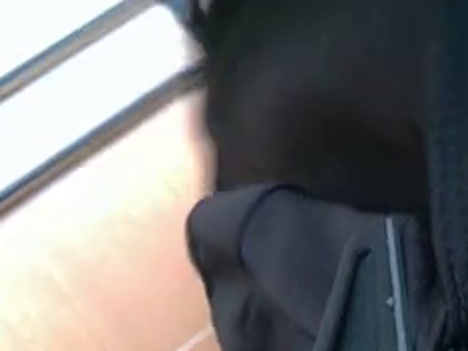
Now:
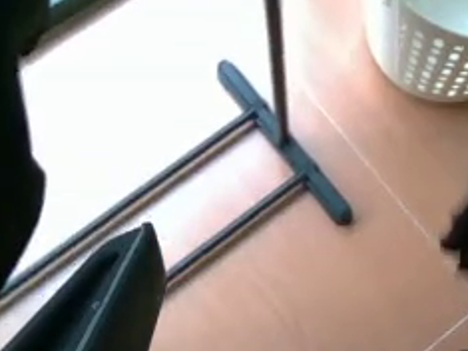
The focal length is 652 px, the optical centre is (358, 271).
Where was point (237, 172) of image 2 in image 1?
[141, 48]
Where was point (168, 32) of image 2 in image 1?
out of view
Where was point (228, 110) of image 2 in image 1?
out of view
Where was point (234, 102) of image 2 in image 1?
out of view
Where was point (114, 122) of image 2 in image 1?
out of view
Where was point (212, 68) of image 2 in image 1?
out of view
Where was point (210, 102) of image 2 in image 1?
out of view
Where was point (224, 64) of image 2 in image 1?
out of view
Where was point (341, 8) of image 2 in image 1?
out of view
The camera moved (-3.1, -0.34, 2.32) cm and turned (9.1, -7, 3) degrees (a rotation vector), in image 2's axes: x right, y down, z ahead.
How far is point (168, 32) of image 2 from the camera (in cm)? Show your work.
In image 1: out of view, so can't triangulate
Depth by eye ≈ 129.6 cm
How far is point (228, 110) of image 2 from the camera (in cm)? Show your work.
In image 1: out of view, so can't triangulate
Depth by eye ≈ 128.5 cm
